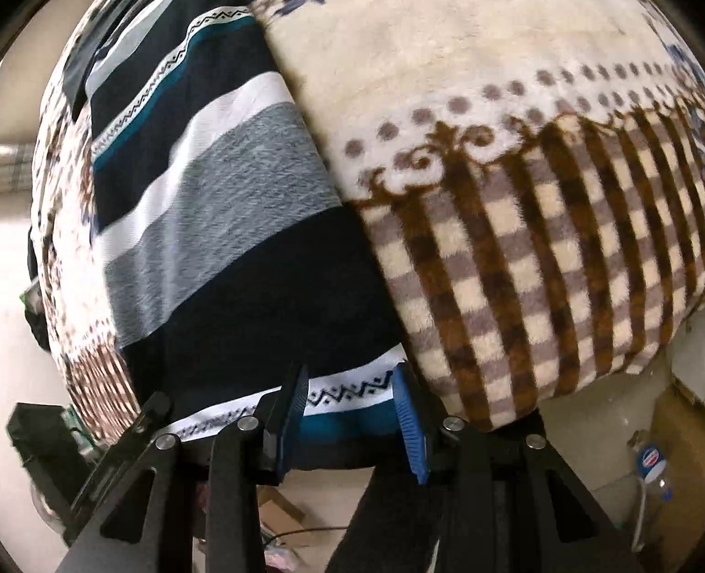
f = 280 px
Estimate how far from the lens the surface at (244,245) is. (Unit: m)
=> Approx. 0.160 m
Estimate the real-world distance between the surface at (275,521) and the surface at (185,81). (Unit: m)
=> Approx. 1.247 m
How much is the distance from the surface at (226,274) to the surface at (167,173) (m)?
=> Approx. 0.104 m
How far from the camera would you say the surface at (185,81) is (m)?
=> Approx. 0.159 m
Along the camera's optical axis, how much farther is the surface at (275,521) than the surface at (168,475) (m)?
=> Approx. 0.731 m
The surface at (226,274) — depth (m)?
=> Approx. 0.167 m
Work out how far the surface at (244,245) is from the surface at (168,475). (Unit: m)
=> Approx. 0.133 m
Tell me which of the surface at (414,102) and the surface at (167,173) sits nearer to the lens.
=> The surface at (414,102)
